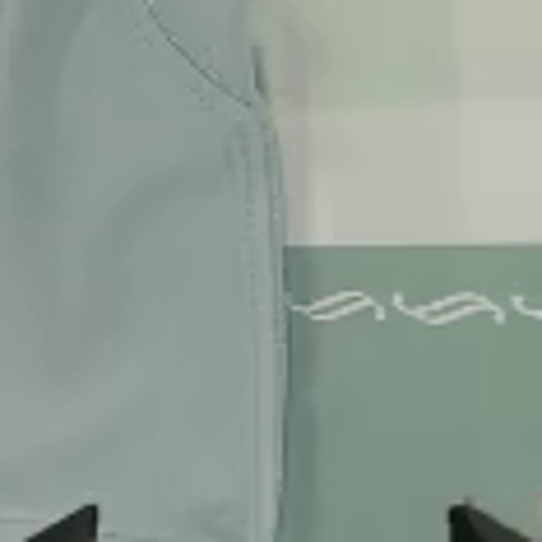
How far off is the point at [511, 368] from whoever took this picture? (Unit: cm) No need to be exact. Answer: Looks like 31 centimeters.
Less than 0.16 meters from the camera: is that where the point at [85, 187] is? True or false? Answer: false
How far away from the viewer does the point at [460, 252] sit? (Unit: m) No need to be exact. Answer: I'd estimate 0.31 meters.
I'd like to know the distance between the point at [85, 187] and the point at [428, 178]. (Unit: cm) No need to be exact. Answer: Best guess: 11 centimeters.
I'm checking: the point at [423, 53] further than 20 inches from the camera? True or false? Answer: false
